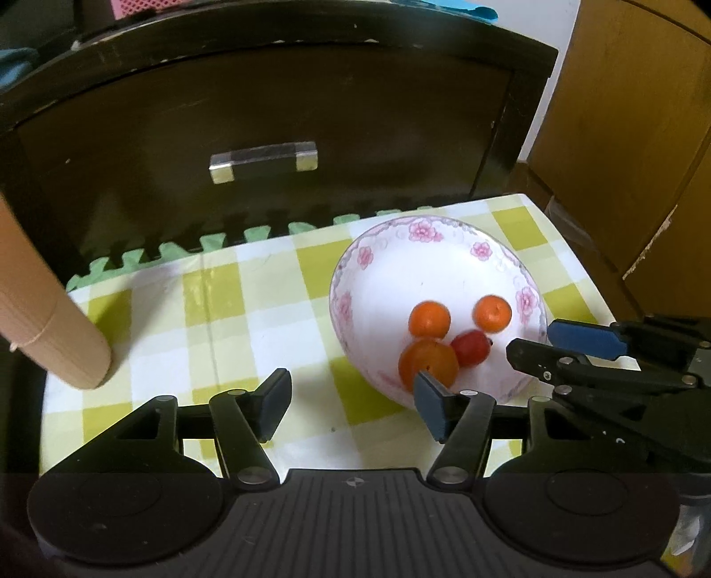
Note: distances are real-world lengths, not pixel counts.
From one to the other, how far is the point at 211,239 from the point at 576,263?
0.40 m

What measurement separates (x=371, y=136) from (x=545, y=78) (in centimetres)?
19.1

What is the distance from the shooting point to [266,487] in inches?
2.28

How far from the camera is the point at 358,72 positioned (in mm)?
215

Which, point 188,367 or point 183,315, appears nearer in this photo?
point 188,367

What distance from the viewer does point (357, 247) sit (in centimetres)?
27.6

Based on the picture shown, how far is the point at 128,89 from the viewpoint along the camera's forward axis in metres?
0.17

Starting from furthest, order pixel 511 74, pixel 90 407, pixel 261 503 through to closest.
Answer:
pixel 511 74 > pixel 90 407 > pixel 261 503

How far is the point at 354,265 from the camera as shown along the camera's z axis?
273mm

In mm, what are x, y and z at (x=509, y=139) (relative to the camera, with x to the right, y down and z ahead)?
(164, -169, 294)

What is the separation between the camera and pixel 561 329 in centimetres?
17.6

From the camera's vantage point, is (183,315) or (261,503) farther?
(183,315)

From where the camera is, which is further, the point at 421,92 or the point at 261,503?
the point at 421,92

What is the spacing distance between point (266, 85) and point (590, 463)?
0.910ft

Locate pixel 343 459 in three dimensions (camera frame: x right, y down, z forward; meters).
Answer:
(-0.007, 0.111, 0.214)

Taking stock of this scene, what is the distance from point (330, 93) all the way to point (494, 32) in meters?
0.15

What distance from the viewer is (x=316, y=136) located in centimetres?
25.6

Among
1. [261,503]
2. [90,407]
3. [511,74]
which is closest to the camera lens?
[261,503]

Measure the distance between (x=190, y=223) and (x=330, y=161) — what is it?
5.79 inches

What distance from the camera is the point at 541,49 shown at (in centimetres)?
20.4

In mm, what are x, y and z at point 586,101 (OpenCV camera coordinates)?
(554, -474, 539)

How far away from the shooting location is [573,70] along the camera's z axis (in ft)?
1.74

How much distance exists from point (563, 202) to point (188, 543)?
3.077 ft
